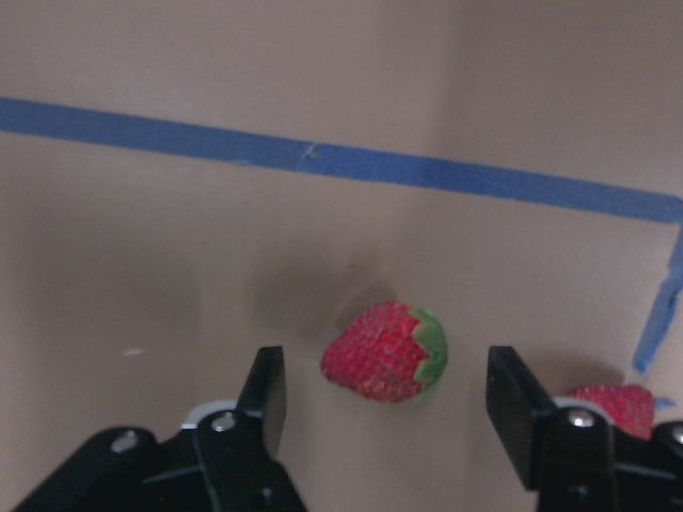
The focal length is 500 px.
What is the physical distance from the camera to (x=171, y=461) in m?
0.100

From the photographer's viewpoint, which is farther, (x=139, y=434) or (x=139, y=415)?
(x=139, y=415)

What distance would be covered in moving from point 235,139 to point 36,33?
2.37 inches

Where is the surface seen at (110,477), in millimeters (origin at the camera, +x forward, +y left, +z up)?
(91, 44, -41)

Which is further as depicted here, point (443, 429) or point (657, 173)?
point (443, 429)

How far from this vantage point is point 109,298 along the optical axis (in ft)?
0.535

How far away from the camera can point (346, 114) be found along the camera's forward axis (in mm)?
153

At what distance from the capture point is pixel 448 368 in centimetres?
18.5

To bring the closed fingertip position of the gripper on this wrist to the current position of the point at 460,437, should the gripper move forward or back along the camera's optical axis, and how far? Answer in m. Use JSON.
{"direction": "forward", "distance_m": 0.036}

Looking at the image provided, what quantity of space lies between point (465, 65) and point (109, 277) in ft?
0.429

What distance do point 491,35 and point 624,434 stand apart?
0.115 m

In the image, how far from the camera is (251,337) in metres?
0.173

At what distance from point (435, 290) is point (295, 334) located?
0.052m

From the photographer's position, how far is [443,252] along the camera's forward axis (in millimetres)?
171

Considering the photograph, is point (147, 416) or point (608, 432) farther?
point (147, 416)

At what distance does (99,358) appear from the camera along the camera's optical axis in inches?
6.66

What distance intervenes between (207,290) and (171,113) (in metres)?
0.057

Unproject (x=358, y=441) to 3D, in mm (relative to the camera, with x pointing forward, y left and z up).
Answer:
(191, -3, -72)

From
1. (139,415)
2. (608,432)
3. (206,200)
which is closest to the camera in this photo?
(608,432)

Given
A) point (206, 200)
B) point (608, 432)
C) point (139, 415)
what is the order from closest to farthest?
point (608, 432) → point (206, 200) → point (139, 415)

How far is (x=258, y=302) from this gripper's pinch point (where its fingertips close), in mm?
49

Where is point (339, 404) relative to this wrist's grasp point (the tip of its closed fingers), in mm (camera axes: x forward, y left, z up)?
(26, 15, -17)

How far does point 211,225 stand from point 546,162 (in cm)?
11.1

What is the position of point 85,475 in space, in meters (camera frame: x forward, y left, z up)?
(0.091, 0.048, -0.041)

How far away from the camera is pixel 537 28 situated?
5.96 inches

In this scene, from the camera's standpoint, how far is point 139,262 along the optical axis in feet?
0.527

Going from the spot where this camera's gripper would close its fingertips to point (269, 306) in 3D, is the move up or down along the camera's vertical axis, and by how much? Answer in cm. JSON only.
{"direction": "up", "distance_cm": 2.1}
